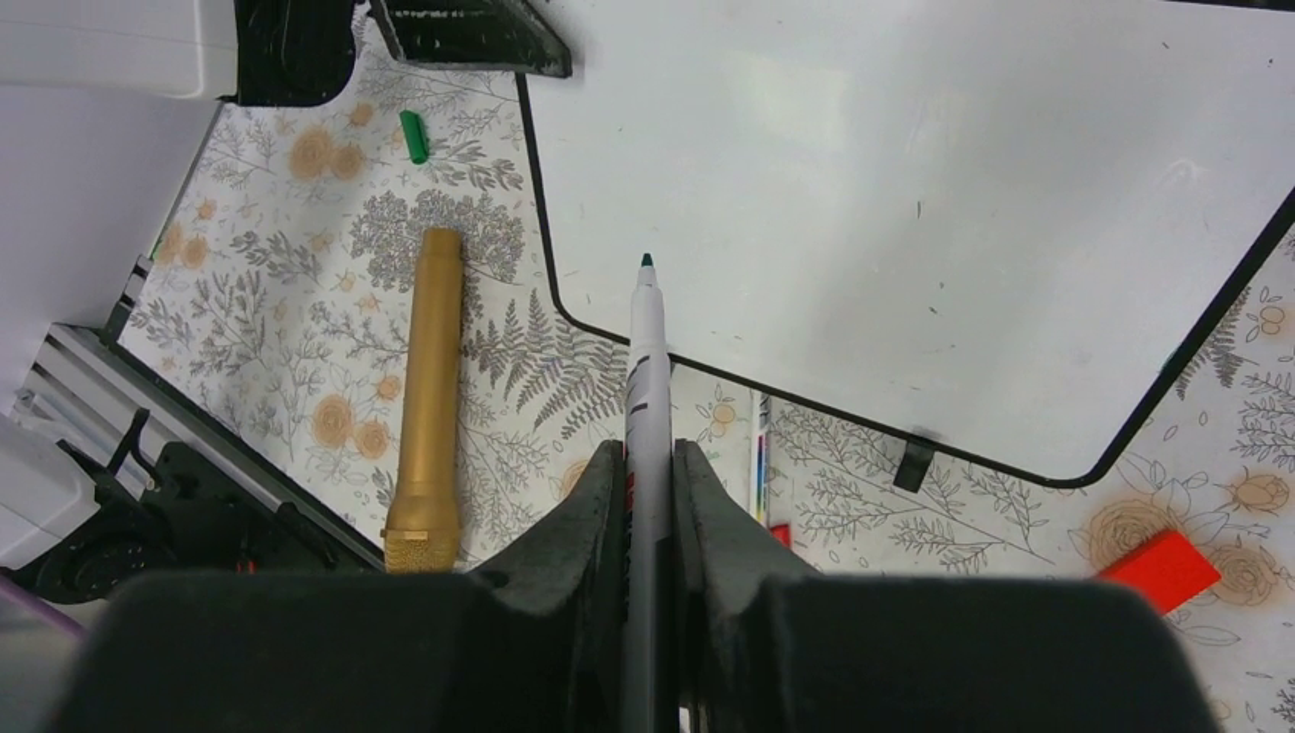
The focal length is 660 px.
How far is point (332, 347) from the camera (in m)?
0.499
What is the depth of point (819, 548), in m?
0.365
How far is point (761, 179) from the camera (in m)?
0.275
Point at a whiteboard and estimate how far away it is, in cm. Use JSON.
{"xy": [946, 191], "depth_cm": 24.7}
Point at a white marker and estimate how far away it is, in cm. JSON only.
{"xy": [649, 519], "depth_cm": 11.6}
